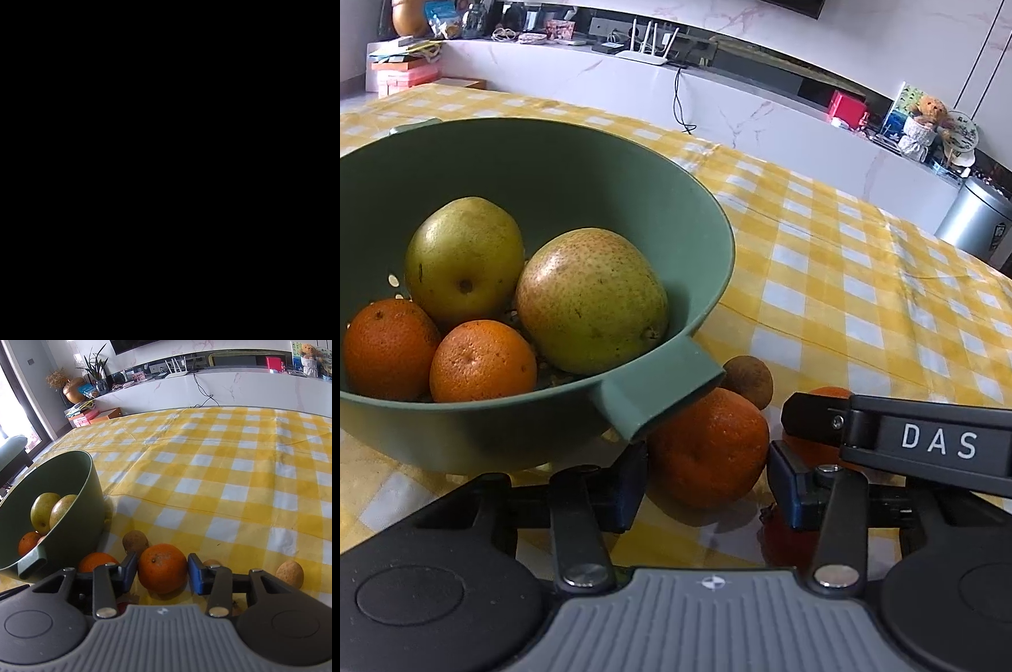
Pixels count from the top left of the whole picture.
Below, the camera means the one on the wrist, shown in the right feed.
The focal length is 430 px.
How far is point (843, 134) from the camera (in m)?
1.450
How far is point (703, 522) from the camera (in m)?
0.163
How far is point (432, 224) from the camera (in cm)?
15.4
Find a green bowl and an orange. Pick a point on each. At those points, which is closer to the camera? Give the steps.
Green bowl: pixel (652, 195), depth ≈ 20.8 cm
Orange: pixel (710, 447), depth ≈ 13.3 cm
Comparison: 13.3 < 20.8
Closer to the camera: orange
